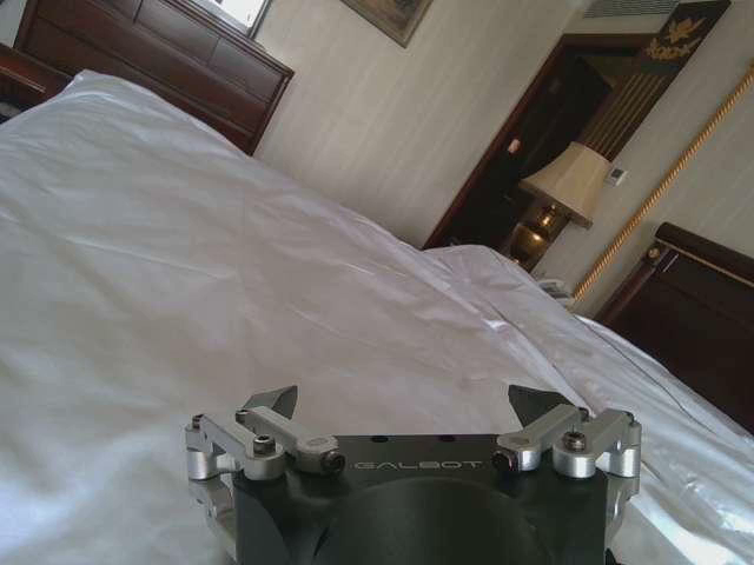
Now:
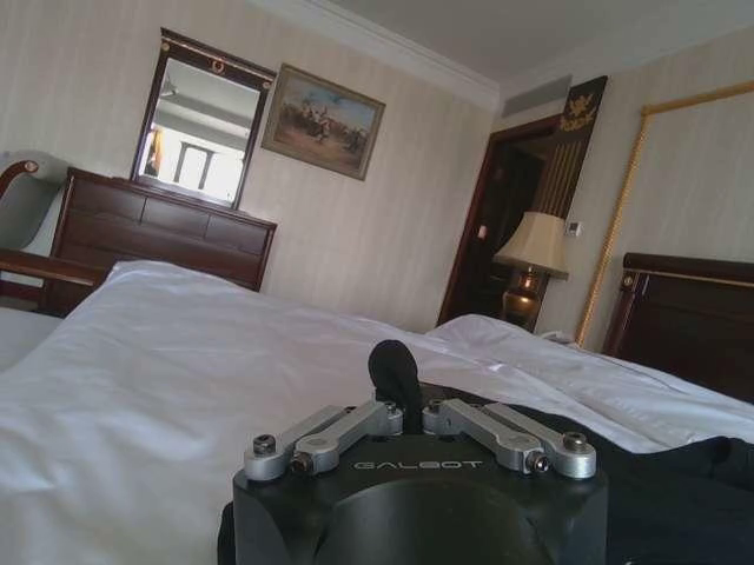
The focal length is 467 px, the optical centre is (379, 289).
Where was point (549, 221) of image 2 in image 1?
[594, 160]
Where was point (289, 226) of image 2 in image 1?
[307, 78]
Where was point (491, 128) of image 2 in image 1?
[566, 27]
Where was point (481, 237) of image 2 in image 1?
[510, 151]
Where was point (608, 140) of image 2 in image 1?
[696, 85]
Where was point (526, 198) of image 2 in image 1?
[573, 122]
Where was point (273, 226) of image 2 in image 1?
[290, 73]
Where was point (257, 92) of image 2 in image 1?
out of view
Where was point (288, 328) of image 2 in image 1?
[272, 229]
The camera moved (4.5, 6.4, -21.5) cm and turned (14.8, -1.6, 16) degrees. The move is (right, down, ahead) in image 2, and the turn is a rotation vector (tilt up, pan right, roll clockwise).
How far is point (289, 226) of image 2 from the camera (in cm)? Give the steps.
Match in image 1: (307, 78)
Lens distortion: small
Corrected for the turn = (307, 78) rotated by (-14.8, 1.6, -16) degrees = (290, 233)
Parallax in y = 233 - 226 = 7 px, too small to triangulate
Depth: about 343.4 cm
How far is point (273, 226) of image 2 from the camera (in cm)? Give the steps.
Match in image 1: (290, 73)
Lens distortion: small
Corrected for the turn = (290, 73) rotated by (-14.8, 1.6, -16) degrees = (274, 234)
Parallax in y = 234 - 226 = 8 px, too small to triangulate
Depth: about 293.7 cm
